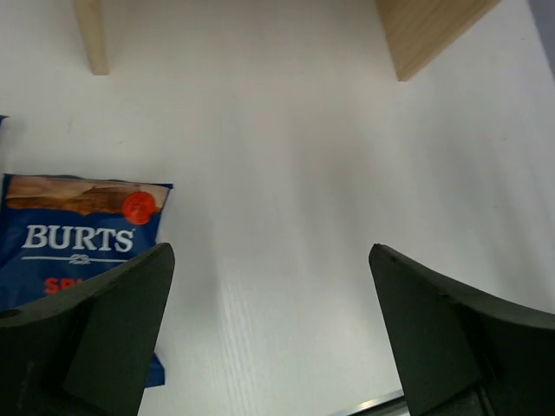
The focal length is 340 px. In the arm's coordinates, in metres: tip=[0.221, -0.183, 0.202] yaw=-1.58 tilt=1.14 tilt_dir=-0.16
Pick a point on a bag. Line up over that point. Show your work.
Bag: at (68, 227)
Where the gripper would land: (211, 278)
Offset right in the picture ≈ -0.120 m
Offset up in the picture ≈ 0.034 m
Picture right, in the arm's axes = (cos(yaw), sin(yaw)) = (cos(-1.58), sin(-1.58)) = (-0.009, -1.000)
Picture up, in the arm's axes = (-sin(yaw), cos(yaw)) = (1.000, -0.009)
Move = offset right × picture right + offset up × picture up = -0.120 × (-0.009, -1.000) + 0.034 × (1.000, -0.009) = (0.035, 0.120) m
New position = tip + move = (0.221, -0.183) + (0.035, 0.120) = (0.256, -0.063) m
Length of the move = √(0.035² + 0.120²) = 0.125 m
Lined up already (within 0.02 m)? 0.125 ≥ 0.02, so no
